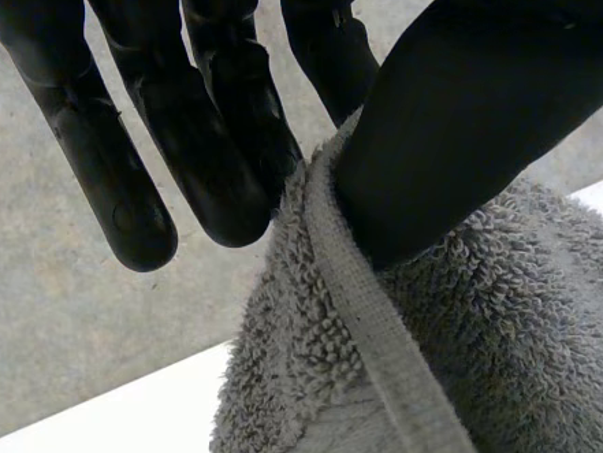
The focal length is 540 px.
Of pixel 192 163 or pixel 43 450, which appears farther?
pixel 43 450

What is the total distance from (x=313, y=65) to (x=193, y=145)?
48 millimetres

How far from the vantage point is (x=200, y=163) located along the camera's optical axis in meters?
0.13

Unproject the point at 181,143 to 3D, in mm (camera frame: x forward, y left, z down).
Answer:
(130, 29, -20)

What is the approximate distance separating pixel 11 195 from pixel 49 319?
14.7 cm

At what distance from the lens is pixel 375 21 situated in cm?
68.8

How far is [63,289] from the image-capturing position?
61.3 centimetres

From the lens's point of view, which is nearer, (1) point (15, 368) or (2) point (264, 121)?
(2) point (264, 121)

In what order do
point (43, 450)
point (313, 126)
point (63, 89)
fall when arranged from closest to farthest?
1. point (63, 89)
2. point (43, 450)
3. point (313, 126)

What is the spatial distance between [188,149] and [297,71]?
563 millimetres

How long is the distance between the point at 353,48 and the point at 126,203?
7.6 centimetres

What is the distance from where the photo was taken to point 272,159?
140 mm

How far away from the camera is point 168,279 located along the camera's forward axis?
0.65 metres

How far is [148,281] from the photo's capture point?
64.1 centimetres

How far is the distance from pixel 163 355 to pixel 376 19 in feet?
1.63

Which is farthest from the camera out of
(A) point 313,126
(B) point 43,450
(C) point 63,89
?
(A) point 313,126

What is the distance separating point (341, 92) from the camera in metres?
0.15

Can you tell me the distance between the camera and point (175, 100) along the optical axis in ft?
0.43

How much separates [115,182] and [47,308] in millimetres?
555

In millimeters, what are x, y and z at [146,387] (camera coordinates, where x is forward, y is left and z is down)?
(620, 182, 190)

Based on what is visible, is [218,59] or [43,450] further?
[43,450]

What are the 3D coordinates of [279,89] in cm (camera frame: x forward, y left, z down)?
(66.3, 2.7, -16.6)

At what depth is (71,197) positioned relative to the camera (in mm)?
605
